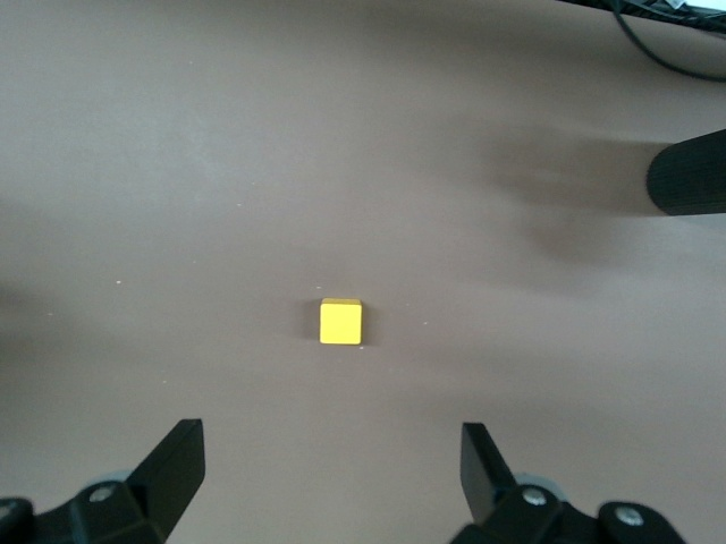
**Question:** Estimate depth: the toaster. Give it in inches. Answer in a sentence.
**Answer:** This image doesn't seem to have a toaster in it.

**Question:** Could you tell me the width of the block? Give it in inches. Tell me briefly.
**Answer:** Roughly 2.1 in.

